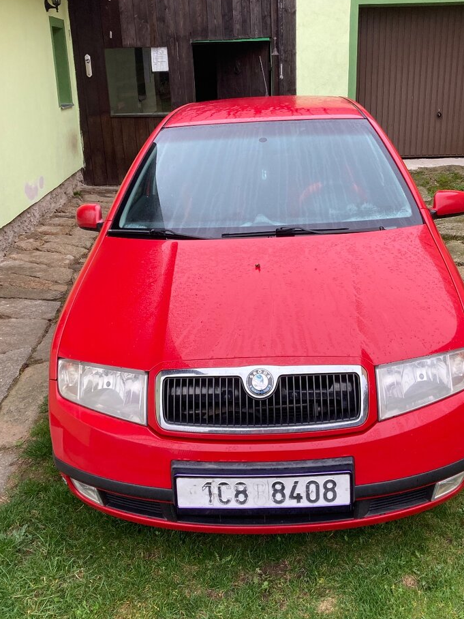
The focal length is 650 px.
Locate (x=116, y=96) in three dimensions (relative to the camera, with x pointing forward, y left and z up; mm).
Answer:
(9286, 1662, 3061)

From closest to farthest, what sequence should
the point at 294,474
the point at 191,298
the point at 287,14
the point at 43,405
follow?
1. the point at 294,474
2. the point at 191,298
3. the point at 43,405
4. the point at 287,14

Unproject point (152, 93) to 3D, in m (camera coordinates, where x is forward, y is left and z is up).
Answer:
(9.22, 1.14, 3.09)

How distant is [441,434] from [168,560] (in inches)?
43.2

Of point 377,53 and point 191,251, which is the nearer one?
point 191,251

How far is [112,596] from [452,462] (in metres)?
1.25

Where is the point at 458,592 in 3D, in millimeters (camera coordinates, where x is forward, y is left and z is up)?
(2189, -771, -960)

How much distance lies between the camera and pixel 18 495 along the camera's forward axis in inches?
111

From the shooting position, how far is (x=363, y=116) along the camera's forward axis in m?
3.42

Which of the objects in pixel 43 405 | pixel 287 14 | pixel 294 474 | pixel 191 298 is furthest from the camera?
pixel 287 14

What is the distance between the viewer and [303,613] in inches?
85.1

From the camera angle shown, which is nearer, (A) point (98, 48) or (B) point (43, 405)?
(B) point (43, 405)

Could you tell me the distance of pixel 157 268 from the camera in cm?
261

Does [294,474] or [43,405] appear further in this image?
[43,405]

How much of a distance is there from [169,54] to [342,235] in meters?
7.24

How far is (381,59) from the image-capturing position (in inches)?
373

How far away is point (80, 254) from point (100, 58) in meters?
4.09

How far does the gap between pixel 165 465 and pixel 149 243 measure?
1.08m

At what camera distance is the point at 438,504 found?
2.27 m

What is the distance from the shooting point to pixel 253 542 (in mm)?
2472

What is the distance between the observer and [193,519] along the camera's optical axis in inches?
84.8

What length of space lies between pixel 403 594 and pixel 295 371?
87cm

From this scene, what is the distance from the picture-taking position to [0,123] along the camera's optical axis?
20.9 ft
